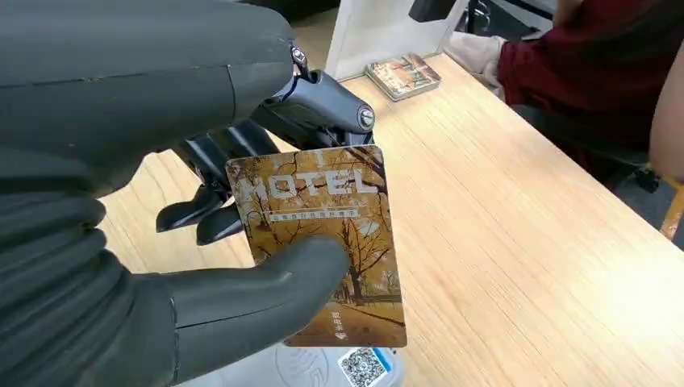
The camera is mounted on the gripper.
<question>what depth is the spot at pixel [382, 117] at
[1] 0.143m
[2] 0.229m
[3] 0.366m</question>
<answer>3</answer>
